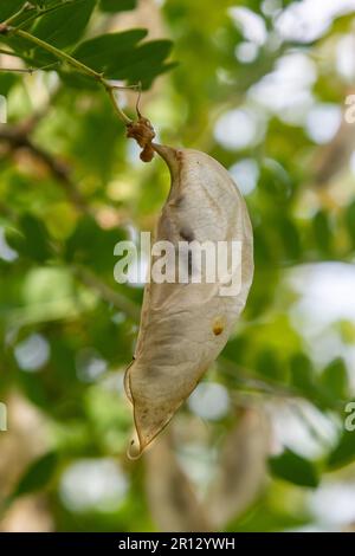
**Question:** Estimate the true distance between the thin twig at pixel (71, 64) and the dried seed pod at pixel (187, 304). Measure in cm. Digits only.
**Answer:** 5.8

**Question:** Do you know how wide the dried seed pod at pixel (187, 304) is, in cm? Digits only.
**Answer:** 1.9

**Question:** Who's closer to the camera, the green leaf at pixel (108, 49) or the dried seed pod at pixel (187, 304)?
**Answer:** dried seed pod

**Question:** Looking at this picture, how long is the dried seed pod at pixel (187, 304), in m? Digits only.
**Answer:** 0.059

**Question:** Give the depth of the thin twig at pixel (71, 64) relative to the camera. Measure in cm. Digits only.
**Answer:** 35.5

